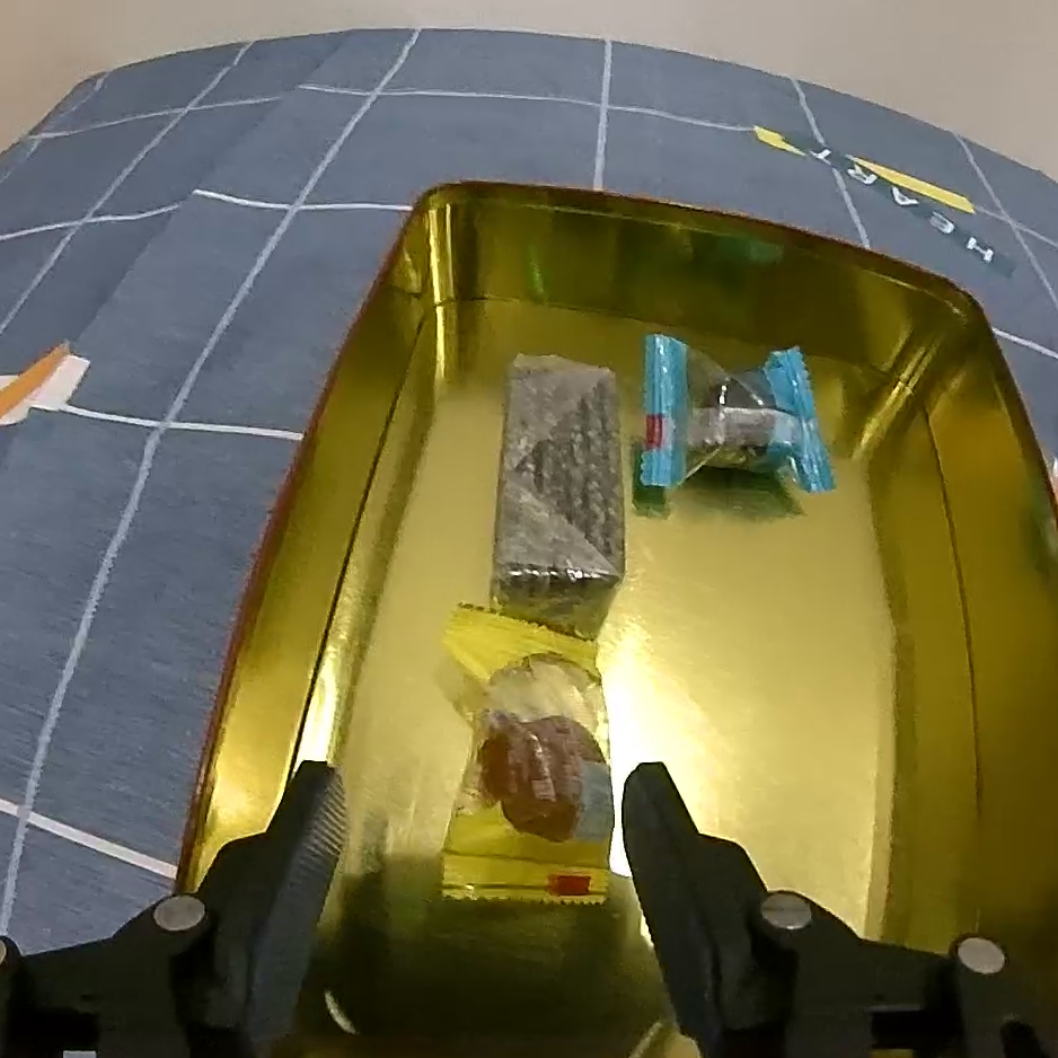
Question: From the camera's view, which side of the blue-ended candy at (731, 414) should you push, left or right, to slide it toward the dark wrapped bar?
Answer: Right

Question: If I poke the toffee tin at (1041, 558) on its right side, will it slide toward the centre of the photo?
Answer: Yes

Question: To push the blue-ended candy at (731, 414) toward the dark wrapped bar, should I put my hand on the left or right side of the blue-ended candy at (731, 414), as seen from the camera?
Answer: Right

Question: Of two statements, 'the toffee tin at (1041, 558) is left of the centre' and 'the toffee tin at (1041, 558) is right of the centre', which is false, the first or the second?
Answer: The first

